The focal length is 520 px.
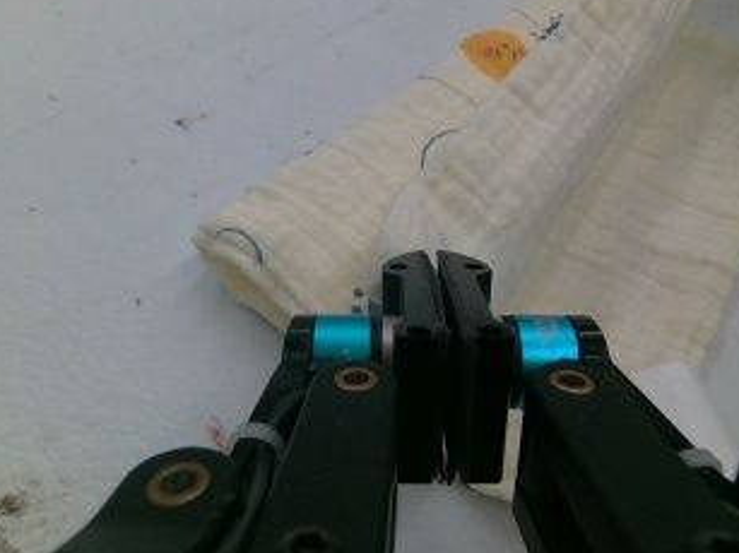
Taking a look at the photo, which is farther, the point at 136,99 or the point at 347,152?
the point at 136,99

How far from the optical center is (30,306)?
0.528 feet

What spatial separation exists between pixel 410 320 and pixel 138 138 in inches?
6.75

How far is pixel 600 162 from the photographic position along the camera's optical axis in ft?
0.722

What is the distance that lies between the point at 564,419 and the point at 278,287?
98 millimetres

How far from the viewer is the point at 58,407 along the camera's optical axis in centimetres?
14.3

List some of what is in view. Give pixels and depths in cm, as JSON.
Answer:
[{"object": "cloth", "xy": [542, 188], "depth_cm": 17.3}]

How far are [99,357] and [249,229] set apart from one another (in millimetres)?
56

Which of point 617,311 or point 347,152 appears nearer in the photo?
point 617,311

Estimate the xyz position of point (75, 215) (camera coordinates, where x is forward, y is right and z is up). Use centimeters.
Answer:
(18.4, -10.3, 2.2)

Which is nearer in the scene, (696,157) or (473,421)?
(473,421)

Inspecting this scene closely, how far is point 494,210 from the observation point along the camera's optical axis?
16.6 cm

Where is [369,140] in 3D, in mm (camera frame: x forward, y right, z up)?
(208, 0, 54)

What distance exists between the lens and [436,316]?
0.291 ft

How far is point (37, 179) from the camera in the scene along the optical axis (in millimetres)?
194

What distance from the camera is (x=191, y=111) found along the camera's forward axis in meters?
0.222

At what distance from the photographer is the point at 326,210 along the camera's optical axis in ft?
0.576

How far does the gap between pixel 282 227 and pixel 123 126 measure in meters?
0.100
